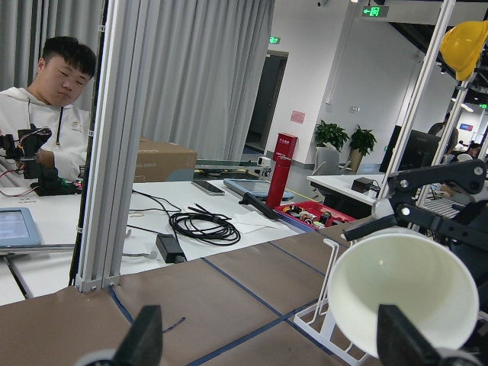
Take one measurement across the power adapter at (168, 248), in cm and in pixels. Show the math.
True size ≈ 5.1 cm
Endpoints: (161, 253), (178, 243)
Size in the image = √((178 - 161)² + (253 - 243)²) = 20 px
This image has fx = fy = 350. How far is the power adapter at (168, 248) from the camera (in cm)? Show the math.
Distance = focal length · true size / size in the image = 350 · 5.1 / 20 = 89.2 cm
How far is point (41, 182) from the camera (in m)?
1.112
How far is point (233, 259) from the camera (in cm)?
82.6
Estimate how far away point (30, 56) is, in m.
2.915
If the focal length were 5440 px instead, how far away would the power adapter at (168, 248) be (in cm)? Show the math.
Distance = focal length · true size / size in the image = 5440 · 5.1 / 20 = 1387.2 cm
